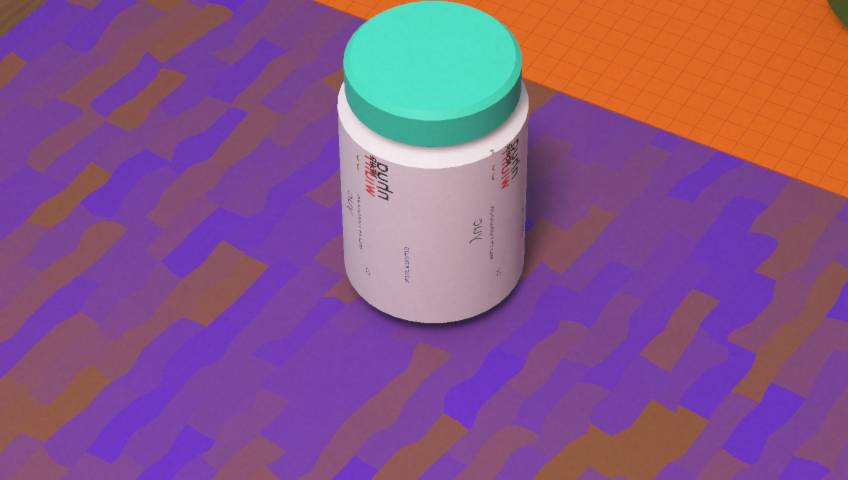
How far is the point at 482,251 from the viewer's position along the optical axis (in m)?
0.812

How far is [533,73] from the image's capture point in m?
0.923

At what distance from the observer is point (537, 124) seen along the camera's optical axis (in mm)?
905

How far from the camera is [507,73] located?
2.559 feet

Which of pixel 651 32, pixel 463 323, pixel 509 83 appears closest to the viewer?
pixel 509 83

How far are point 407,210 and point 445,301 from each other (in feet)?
0.141

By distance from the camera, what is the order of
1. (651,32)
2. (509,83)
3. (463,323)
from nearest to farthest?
(509,83)
(463,323)
(651,32)

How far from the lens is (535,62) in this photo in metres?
0.928

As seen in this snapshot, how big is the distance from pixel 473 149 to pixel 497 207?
0.095 ft

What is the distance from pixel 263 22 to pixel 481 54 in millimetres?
179

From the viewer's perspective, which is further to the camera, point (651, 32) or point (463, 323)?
point (651, 32)

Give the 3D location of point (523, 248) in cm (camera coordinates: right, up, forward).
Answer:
(3.3, -0.3, 84.1)

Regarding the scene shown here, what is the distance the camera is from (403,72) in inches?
30.73

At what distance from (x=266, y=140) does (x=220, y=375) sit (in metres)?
0.112

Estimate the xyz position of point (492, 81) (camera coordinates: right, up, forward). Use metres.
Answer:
(0.021, 0.049, 0.777)

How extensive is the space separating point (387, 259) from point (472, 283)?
2.9 cm

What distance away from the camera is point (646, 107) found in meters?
0.910

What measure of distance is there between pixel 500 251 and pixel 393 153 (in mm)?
59

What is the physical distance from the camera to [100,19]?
37.30 inches

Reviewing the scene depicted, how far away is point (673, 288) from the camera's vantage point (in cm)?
84.8

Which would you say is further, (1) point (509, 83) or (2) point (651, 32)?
(2) point (651, 32)

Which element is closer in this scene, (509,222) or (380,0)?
(509,222)

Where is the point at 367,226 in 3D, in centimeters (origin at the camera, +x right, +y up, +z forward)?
(-1.8, 0.4, 81.0)
